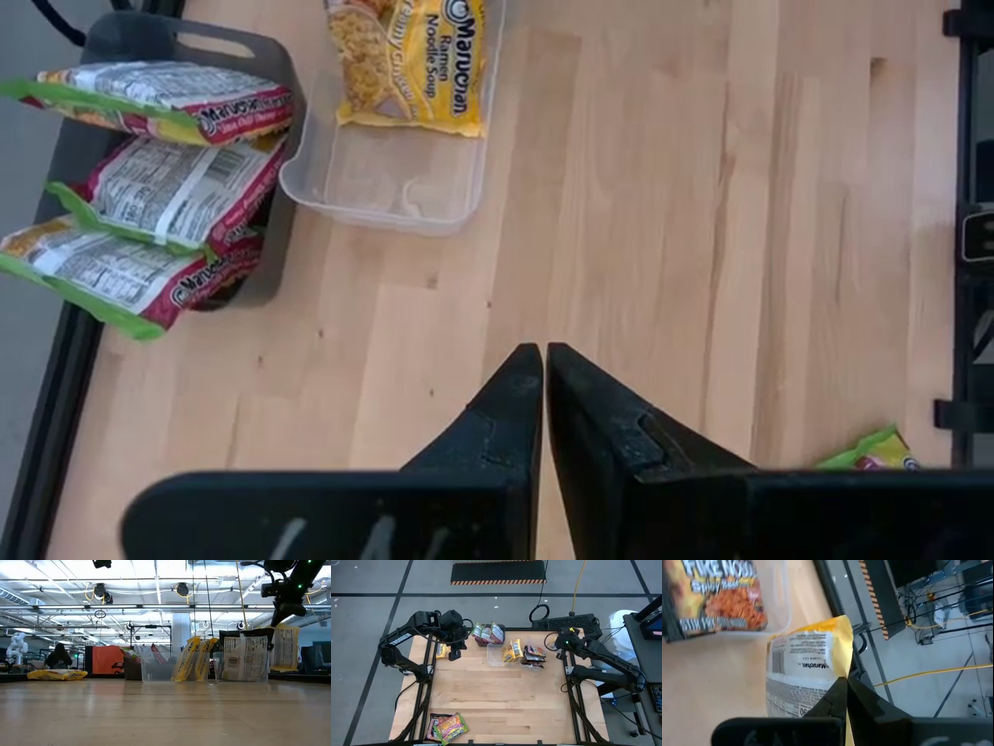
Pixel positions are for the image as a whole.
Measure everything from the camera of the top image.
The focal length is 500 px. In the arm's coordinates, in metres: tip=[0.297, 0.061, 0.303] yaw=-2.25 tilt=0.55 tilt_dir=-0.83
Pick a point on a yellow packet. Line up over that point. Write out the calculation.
Yellow packet: pixel (407, 63)
Where the gripper would land: (480, 379)
Offset right in the image ~ -0.058 m
Offset up in the image ~ 0.225 m
Image right, in the arm's axes = (cos(yaw), sin(yaw)) = (cos(-2.25), sin(-2.25)) = (-0.628, -0.778)
Image up, in the arm's axes = (-sin(yaw), cos(yaw)) = (0.778, -0.628)
Move = offset right * image right + offset up * image up = -0.058 * (-0.628, -0.778) + 0.225 * (0.778, -0.628) = (0.211, -0.096) m
Goal = tip + move = (0.297, 0.061) + (0.211, -0.096) = (0.508, -0.035) m
Length of the move = sqrt(0.211**2 + (-0.096)**2) = 0.232 m
Lined up already (within 0.02 m)? 0.232 >= 0.02, so no
